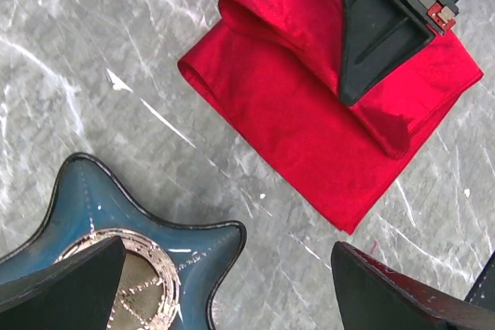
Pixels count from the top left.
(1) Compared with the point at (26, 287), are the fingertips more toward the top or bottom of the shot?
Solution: top
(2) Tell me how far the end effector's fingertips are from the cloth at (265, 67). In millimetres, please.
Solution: 245
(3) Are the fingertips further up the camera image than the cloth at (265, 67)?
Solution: no
